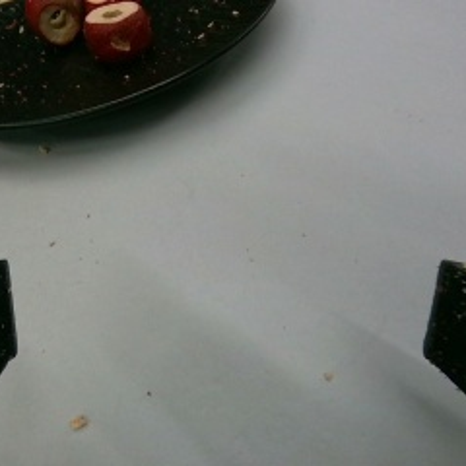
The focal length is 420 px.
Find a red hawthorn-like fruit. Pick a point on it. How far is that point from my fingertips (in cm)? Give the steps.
Where the fingertips would meet: at (213, 257), depth ≈ 11.2 cm
Red hawthorn-like fruit: at (115, 24), depth ≈ 18.7 cm
Forward = object depth - fingertip depth = 18.7 - 11.2 = 7.5 cm
Right of the fingertips ≈ -3.7 cm
Down from the fingertips ≈ -9.9 cm
Distance = √(forward² + right² + down²) = √(7.5² + (-3.7)² + (-9.9)²) = 13.0 cm
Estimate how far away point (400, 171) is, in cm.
14.7
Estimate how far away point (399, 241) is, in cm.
13.1
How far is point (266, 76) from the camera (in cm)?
19.2
